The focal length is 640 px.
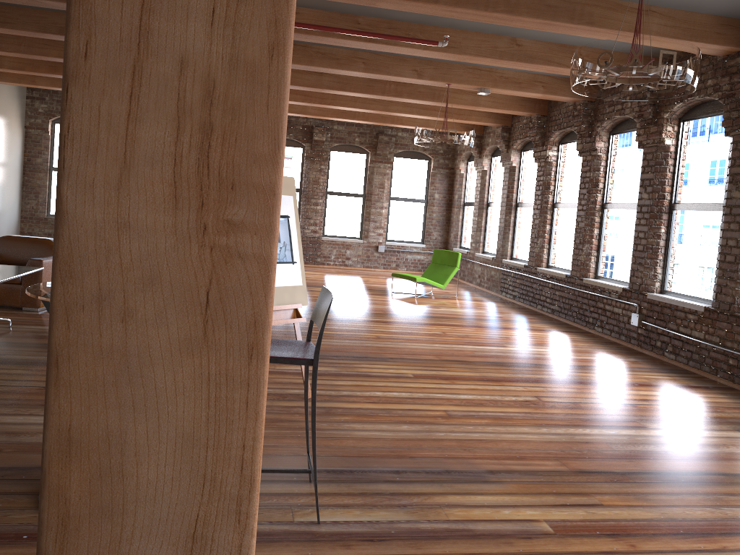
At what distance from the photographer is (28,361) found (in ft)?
16.1

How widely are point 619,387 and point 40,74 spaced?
9717mm

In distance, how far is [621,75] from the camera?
12.9 ft

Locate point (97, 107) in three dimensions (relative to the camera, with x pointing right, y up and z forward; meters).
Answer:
(-0.36, 0.18, 0.83)

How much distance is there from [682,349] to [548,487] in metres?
4.15

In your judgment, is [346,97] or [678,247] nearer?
[678,247]

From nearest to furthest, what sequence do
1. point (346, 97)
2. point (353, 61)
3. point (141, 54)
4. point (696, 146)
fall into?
point (141, 54)
point (696, 146)
point (353, 61)
point (346, 97)

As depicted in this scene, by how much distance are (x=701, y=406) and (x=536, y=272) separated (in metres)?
5.16

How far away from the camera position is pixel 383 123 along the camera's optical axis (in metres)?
12.8

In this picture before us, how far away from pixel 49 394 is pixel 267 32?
56 centimetres

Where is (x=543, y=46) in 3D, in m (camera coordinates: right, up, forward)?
(1.92, 2.22, 7.07)

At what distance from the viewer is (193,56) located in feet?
2.79

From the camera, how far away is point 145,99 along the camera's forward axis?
2.77 feet

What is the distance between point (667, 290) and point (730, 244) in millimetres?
1258

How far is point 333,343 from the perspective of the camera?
646 cm

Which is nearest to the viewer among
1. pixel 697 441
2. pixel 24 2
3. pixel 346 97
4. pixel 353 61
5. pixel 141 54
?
pixel 141 54

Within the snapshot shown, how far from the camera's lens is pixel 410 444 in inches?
150

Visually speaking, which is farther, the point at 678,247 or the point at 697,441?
the point at 678,247

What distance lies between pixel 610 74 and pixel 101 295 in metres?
3.82

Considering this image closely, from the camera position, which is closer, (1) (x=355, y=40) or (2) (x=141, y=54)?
(2) (x=141, y=54)

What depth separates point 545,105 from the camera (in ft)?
33.5

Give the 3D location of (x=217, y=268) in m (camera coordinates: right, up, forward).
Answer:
(-0.21, -0.03, 0.88)

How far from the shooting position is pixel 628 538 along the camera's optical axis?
2864 mm
